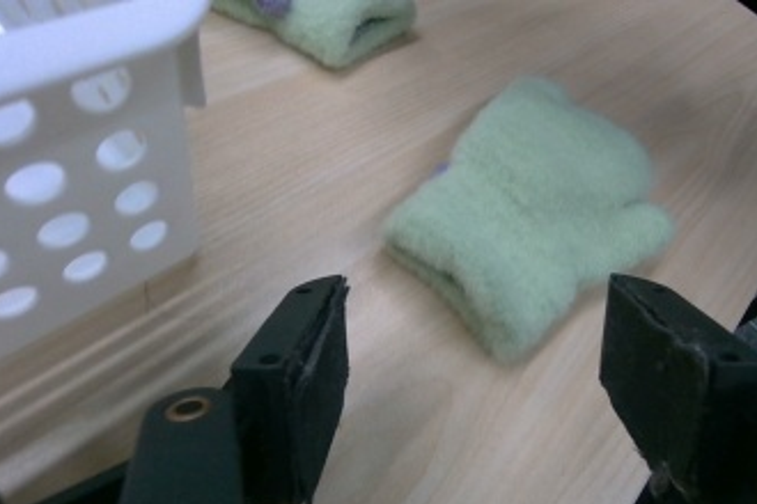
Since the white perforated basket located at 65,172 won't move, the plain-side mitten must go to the left in the image to meet it.
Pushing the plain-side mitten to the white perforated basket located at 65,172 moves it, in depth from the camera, closer
